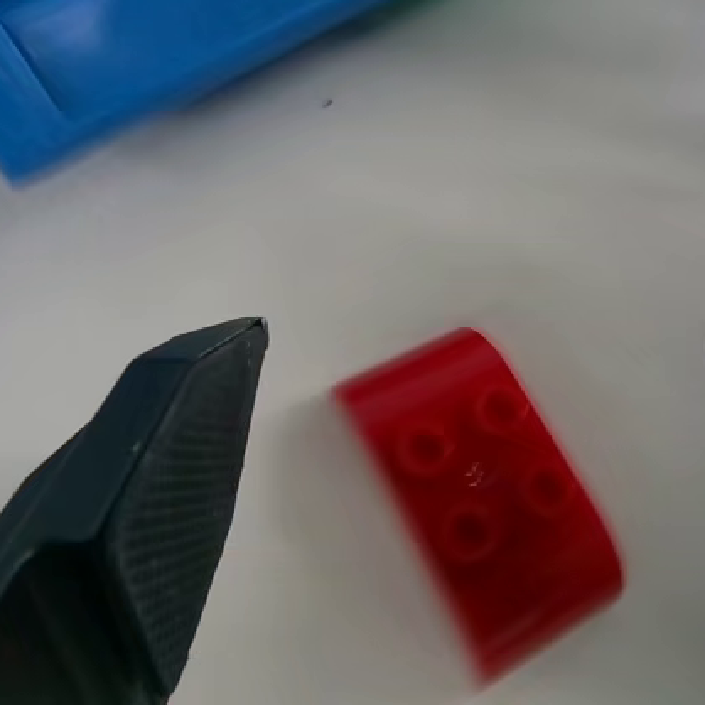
Input: What's the depth to the studded block at (486, 493)? (in millimeters)
Output: 112 millimeters.
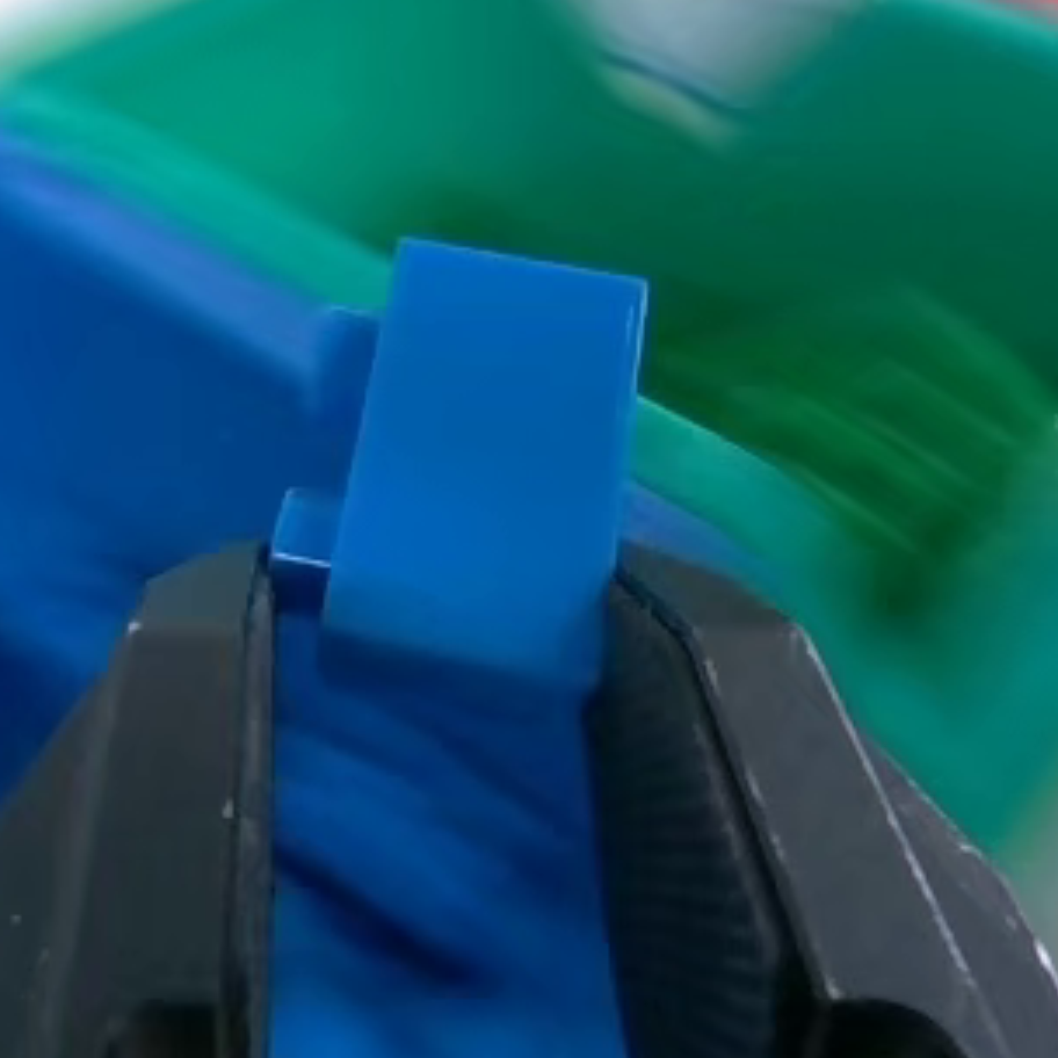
Input: What's the depth to the small blue block at (485, 461)? (in millimeters)
Output: 90 millimeters.
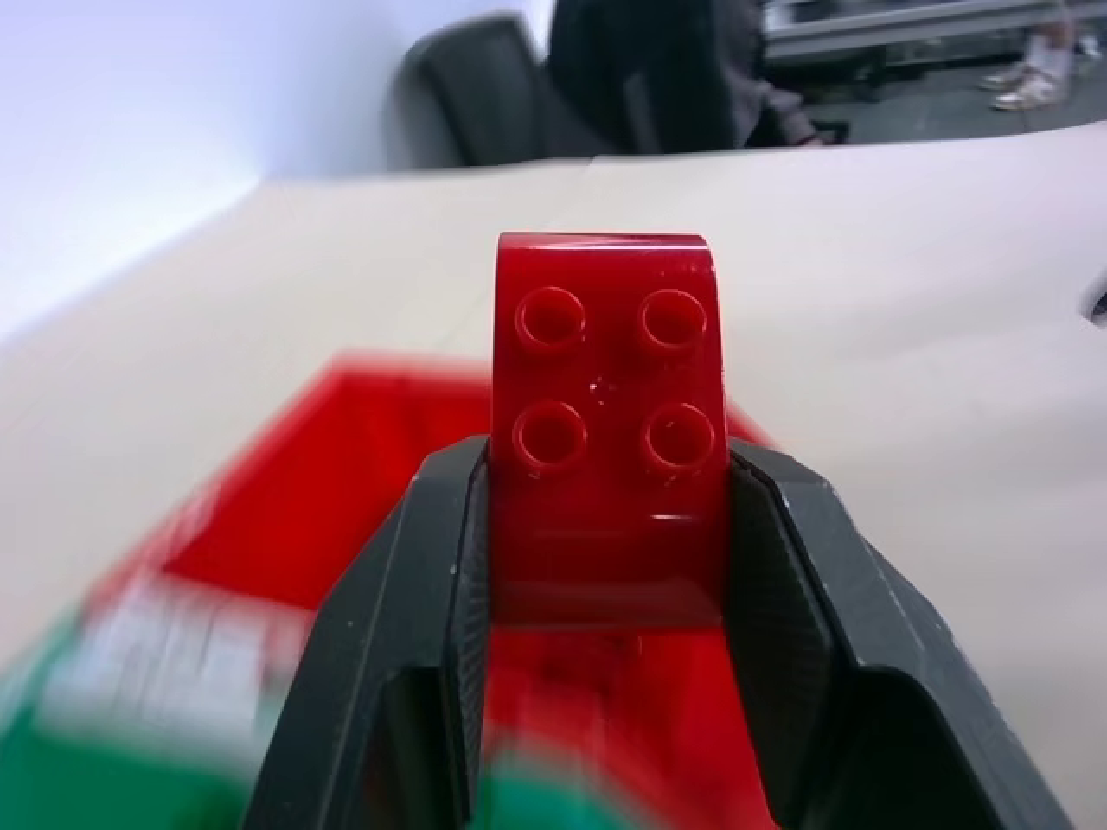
Input: What's the depth to the red studded block at (607, 433)? (in millimeters)
Output: 88 millimeters.
